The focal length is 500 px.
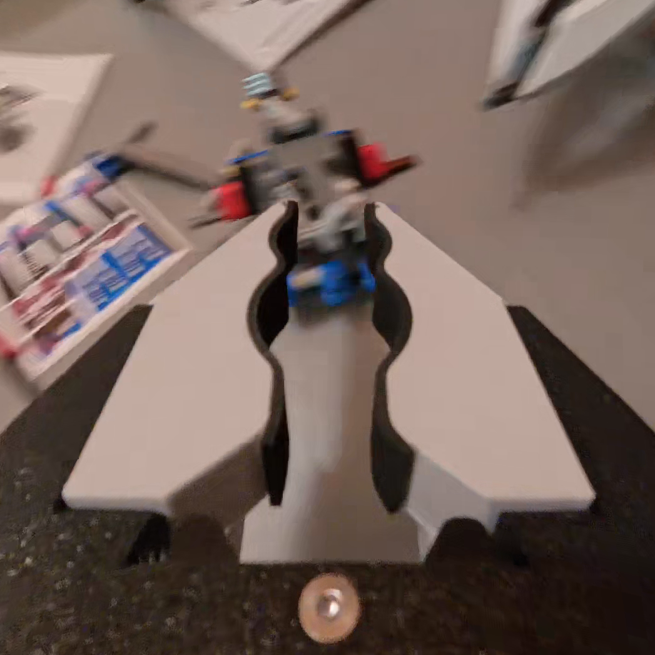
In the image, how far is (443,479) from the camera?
7.0cm

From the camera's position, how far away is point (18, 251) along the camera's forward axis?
0.761ft

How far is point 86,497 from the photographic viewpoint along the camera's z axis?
0.068 metres

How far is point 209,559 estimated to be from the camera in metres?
0.062

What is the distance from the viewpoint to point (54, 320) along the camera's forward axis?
21.6 cm

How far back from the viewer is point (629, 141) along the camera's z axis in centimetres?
20.6

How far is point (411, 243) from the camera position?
11.3cm

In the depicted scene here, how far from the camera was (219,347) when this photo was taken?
88 millimetres

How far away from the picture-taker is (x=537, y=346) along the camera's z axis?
0.088 meters
